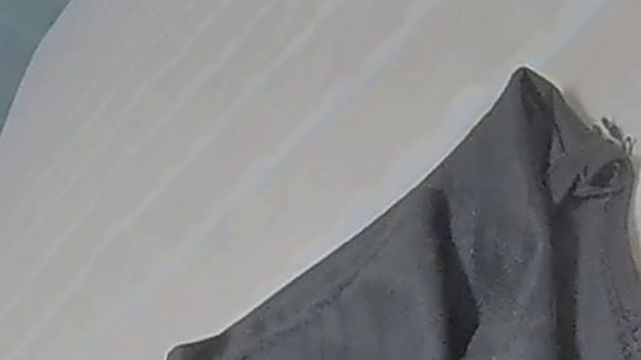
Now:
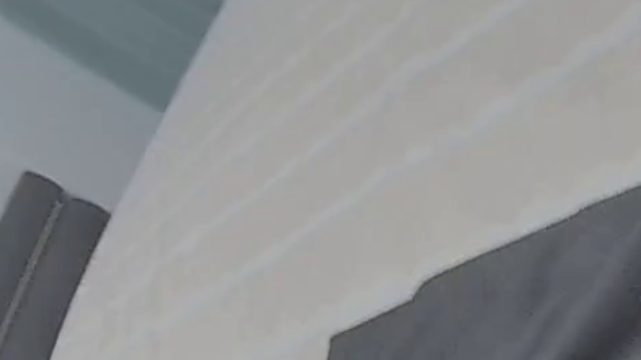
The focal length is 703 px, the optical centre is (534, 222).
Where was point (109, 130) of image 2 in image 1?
out of view
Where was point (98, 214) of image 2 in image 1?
out of view
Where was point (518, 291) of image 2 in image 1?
out of view
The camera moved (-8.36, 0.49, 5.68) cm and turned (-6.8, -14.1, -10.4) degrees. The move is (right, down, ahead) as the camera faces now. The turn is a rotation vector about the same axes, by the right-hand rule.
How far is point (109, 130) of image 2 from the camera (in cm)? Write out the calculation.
Same point in image 1: out of view, so can't triangulate
Estimated depth ≈ 224.8 cm
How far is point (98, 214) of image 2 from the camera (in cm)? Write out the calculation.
Same point in image 1: out of view, so can't triangulate
Estimated depth ≈ 216.1 cm
